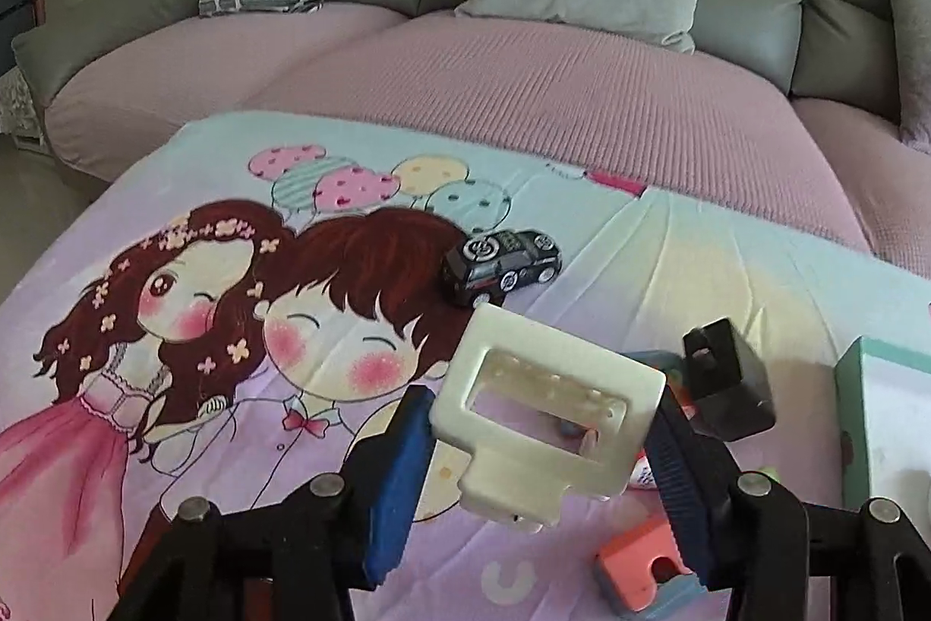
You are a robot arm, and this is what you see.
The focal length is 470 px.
the small black toy car at 497,263 measured width: 1.4 inches.
the small black toy car at 497,263 distance from the bedsheet at 239,315: 6.0 inches.
distance camera to the small black toy car at 497,263: 9.8 inches.
the bedsheet at 239,315 distance from lens: 8.9 inches.
